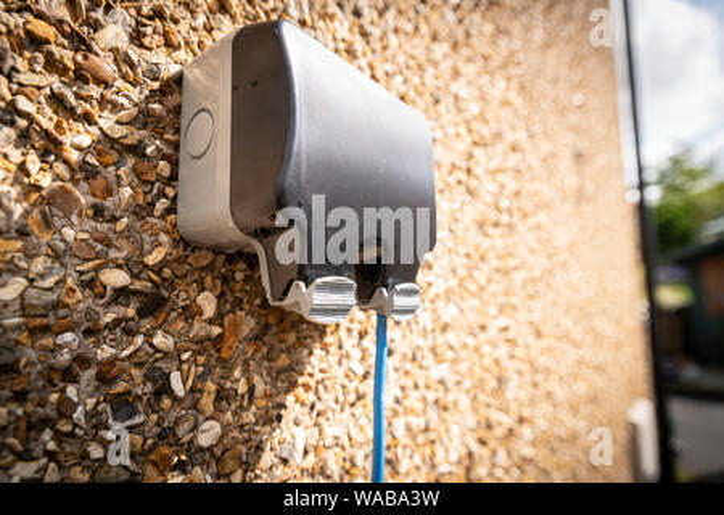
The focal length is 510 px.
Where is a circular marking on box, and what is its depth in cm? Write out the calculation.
Location: (200, 134)
Endpoints: (195, 158), (205, 110)
Apparent size = sqrt((205 - 195)^2 + (158 - 110)^2) = 49 px
Real size ≈ 2.3 cm
Distance from the camera = focal length * real size / apparent size = 510 * 2.3 / 49 = 23.9 cm
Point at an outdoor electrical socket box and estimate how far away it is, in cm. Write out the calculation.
Location: (308, 173)
Endpoints: (214, 47), (411, 314)
Apparent size = sqrt((411 - 214)^2 + (314 - 47)^2) = 332 px
Real size ≈ 14.8 cm
Distance from the camera = focal length * real size / apparent size = 510 * 14.8 / 332 = 22.7 cm
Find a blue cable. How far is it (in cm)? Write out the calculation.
Location: (378, 401)
Endpoints: (377, 482), (382, 314)
Apparent size = sqrt((382 - 377)^2 + (482 - 314)^2) = 168 px
Real size ≈ 9.7 cm
Distance from the camera = focal length * real size / apparent size = 510 * 9.7 / 168 = 29.4 cm
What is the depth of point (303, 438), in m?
0.309
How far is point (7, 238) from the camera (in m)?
0.202
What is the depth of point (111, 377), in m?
0.227
